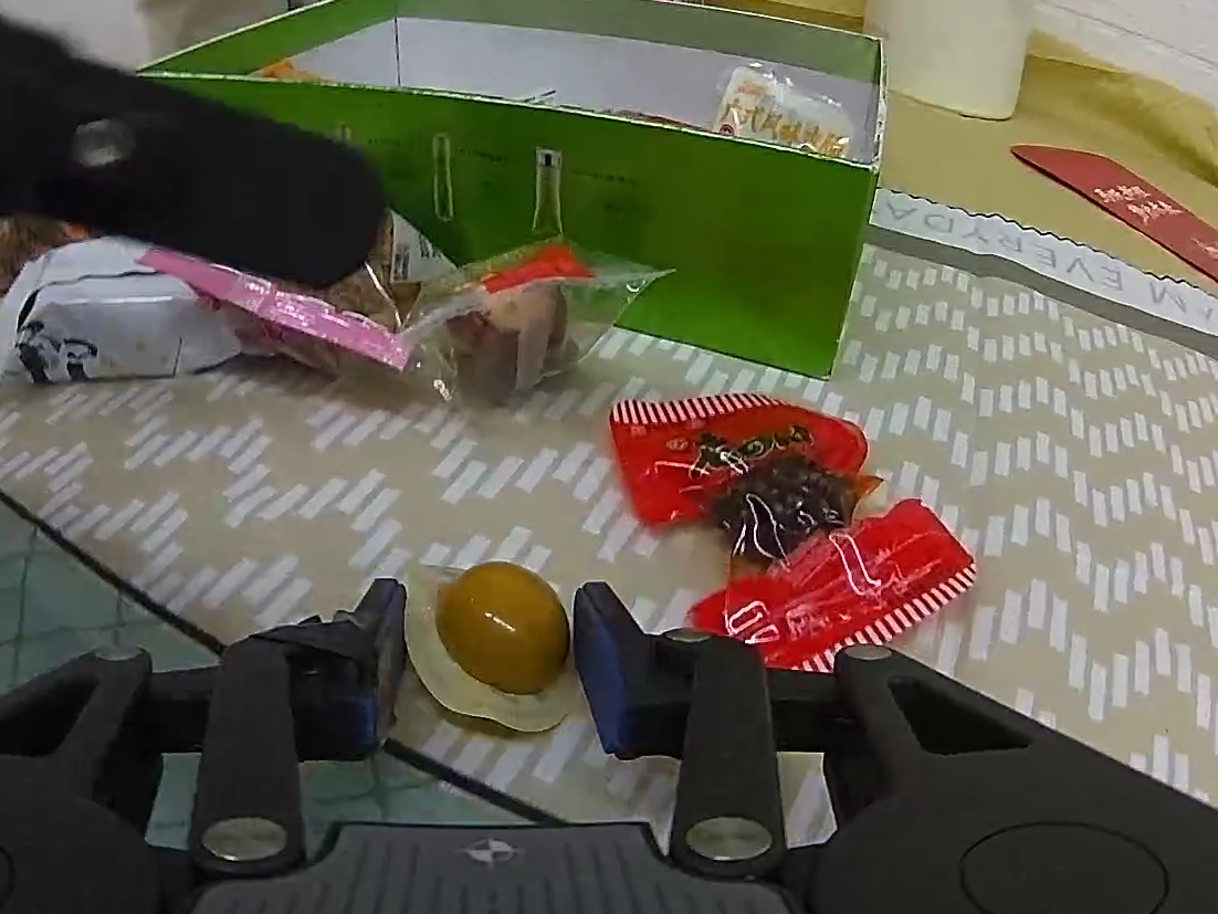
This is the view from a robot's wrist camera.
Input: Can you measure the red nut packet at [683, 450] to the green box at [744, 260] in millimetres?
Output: 63
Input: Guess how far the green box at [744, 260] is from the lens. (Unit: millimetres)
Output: 228
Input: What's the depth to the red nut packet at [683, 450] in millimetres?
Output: 203
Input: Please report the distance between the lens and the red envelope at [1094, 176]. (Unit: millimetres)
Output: 410
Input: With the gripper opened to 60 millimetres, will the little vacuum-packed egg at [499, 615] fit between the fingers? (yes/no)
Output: Yes.
